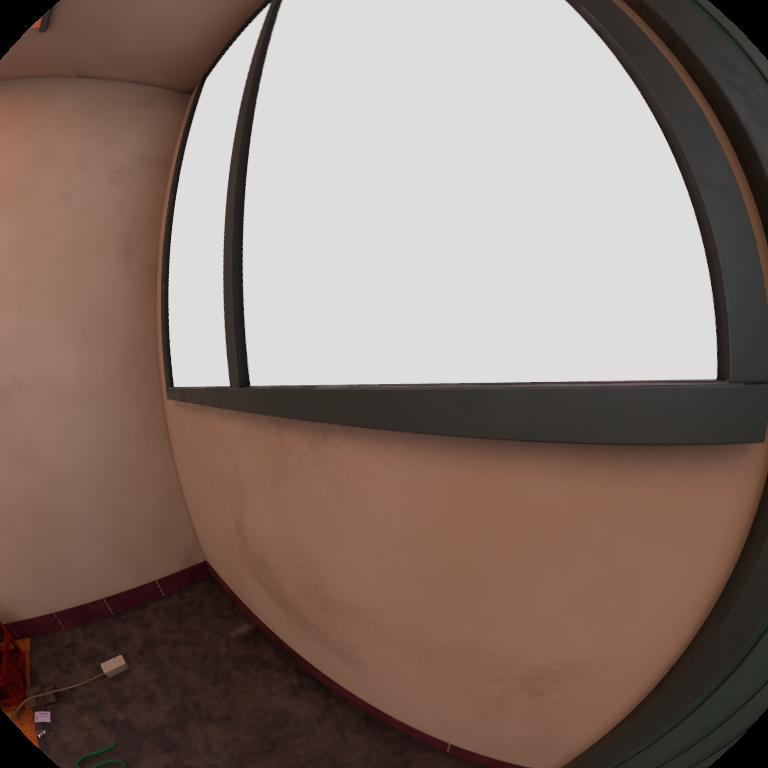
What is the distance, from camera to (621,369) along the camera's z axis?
0.550ft

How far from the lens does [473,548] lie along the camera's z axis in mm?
265

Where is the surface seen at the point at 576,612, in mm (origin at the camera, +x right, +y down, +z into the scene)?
(191, 227, 196)

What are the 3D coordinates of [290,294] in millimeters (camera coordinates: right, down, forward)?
(-124, -119, 377)

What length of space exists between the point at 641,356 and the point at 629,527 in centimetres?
13.9

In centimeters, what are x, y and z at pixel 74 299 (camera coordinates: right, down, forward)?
(-120.7, -32.9, 70.2)

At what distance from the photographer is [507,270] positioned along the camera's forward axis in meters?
0.210

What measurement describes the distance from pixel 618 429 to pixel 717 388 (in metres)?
0.079

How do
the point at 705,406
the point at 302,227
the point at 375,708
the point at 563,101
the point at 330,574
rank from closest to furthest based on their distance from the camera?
the point at 705,406 → the point at 563,101 → the point at 302,227 → the point at 330,574 → the point at 375,708

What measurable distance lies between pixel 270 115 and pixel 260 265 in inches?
12.80

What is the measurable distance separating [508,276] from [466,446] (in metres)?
0.149

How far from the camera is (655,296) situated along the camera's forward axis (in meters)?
0.143

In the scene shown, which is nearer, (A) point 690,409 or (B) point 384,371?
(A) point 690,409

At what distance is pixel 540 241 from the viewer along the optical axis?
19.0 centimetres

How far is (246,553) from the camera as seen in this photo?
675 mm

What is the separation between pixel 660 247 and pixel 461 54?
283mm

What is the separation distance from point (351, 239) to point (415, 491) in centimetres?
27.7

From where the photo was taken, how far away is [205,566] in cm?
110.8

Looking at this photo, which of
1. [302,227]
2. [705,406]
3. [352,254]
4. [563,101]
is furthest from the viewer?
[302,227]

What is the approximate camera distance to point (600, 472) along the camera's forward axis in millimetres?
187

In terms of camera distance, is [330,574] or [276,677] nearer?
[330,574]

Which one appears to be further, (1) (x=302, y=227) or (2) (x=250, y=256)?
(2) (x=250, y=256)

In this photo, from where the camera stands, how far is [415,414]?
0.829ft
